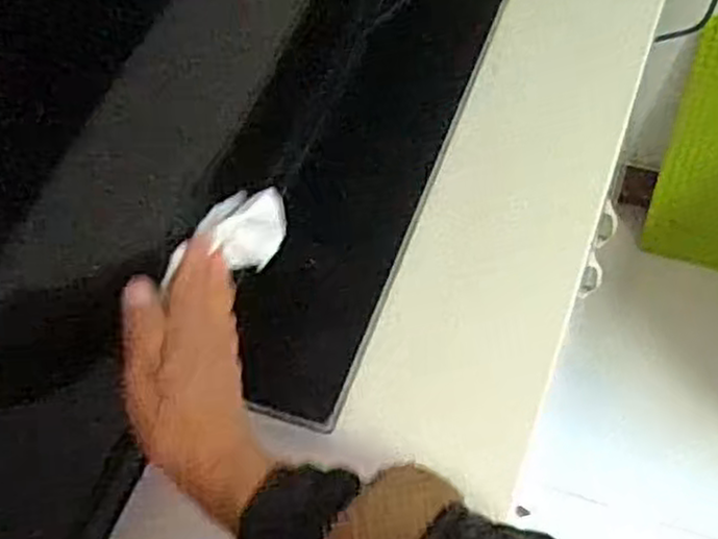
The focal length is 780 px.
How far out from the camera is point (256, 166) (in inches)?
22.45

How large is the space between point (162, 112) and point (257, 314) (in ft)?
0.876

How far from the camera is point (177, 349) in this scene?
39.7 centimetres

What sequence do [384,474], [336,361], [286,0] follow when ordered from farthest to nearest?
1. [286,0]
2. [336,361]
3. [384,474]

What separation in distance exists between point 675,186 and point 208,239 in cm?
95.2

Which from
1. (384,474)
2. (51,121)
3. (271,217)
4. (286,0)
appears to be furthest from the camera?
(286,0)

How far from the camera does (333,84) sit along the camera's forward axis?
1.921 ft

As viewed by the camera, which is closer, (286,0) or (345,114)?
(345,114)

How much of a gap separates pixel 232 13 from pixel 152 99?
4.37 inches

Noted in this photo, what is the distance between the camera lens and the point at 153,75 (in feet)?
2.377

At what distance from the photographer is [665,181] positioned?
1216mm

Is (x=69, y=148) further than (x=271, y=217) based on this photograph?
Yes

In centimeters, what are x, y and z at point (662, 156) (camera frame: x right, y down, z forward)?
(47.9, -17.8, 119.8)

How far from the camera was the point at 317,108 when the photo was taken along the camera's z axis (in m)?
0.579

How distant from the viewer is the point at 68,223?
2.218 ft

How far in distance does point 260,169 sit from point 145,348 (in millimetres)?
207

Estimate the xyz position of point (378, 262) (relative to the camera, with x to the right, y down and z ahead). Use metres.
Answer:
(0.016, -0.005, 0.597)

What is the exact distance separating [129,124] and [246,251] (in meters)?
0.278

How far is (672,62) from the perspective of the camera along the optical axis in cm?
110.5

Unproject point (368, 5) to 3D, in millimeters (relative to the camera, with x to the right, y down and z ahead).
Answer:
(9, -203, 613)

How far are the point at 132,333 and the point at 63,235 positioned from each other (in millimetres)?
307

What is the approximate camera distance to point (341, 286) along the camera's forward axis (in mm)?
581
